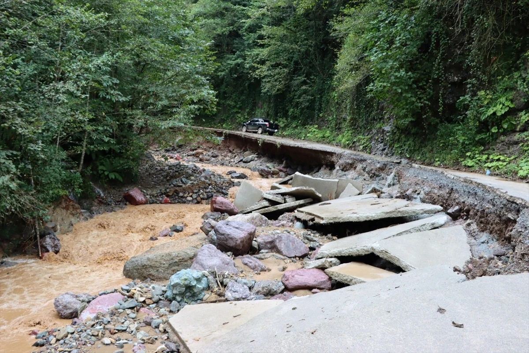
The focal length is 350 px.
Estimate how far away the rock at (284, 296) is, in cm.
409.0
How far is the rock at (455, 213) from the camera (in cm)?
547.7
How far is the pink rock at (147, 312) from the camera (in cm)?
379.9
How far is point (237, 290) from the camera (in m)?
4.094
